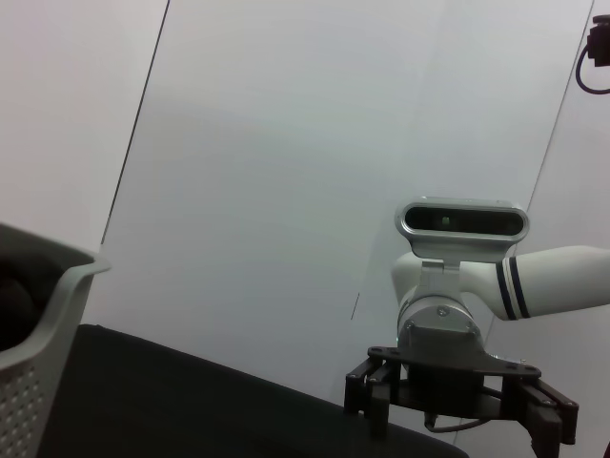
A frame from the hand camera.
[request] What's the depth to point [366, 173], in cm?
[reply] about 81.2 centimetres
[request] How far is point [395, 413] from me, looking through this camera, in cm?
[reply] about 82.1 centimetres
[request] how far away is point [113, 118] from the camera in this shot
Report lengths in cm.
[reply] about 77.2 centimetres
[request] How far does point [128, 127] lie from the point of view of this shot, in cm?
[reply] about 81.0 centimetres
